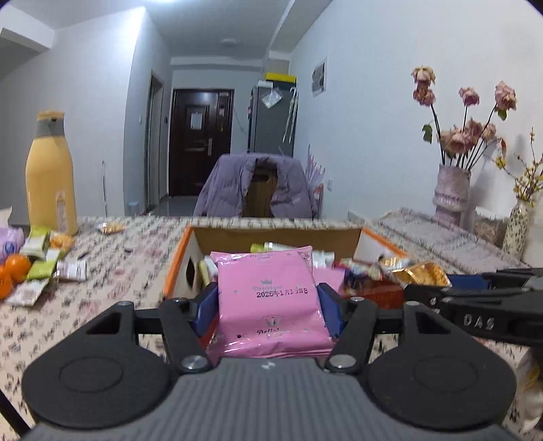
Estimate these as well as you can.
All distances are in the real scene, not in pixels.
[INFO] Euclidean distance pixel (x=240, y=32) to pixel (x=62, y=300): 3873 mm
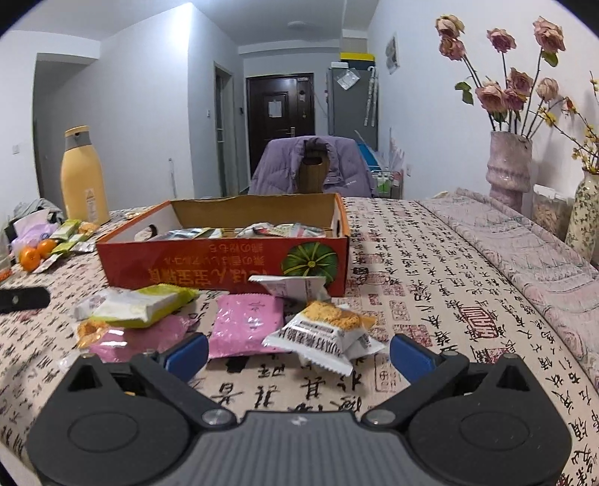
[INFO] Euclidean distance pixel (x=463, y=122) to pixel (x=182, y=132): 2594 mm
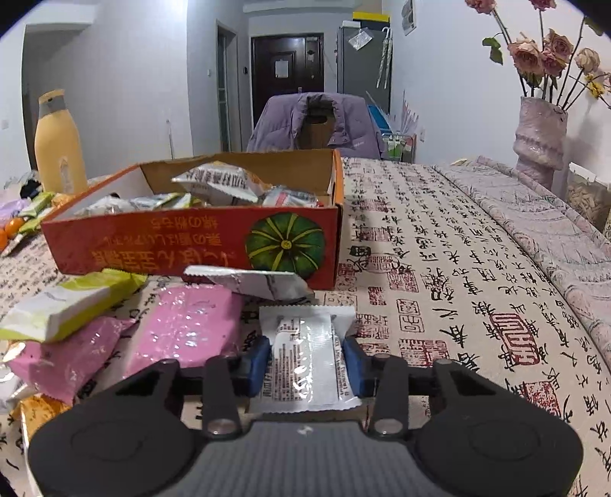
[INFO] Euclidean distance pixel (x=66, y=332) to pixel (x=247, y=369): 130 mm
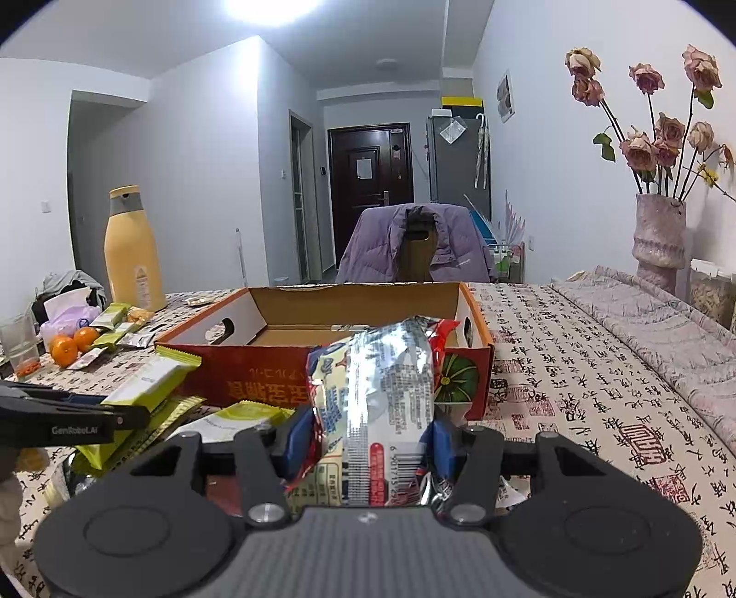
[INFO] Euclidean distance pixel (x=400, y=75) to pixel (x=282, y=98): 1689 mm
